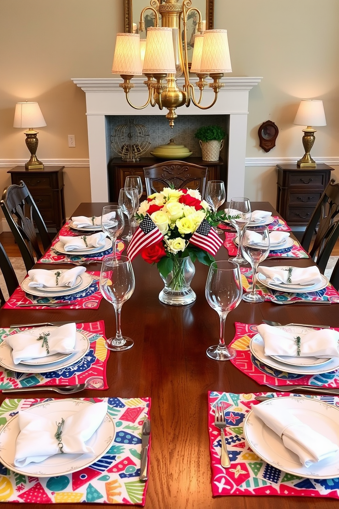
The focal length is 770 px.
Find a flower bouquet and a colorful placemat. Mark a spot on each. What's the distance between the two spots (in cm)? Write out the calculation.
Flower bouquet: pixel (175, 239), depth ≈ 246.6 cm
Colorful placemat: pixel (63, 301), depth ≈ 264.7 cm
Difference across the image ≈ 43.4 cm
Depth difference = 264.7 - 246.6 = 18.1 cm
Total distance = √(difference across the image² + depth difference²) = √(43.4² + 18.1²) = 47.0 cm
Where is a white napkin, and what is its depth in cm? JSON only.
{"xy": [46, 428], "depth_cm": 191.0}
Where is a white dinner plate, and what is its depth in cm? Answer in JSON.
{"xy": [293, 286], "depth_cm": 268.6}
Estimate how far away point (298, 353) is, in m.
2.203
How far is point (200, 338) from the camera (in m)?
2.369
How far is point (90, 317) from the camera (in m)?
2.520
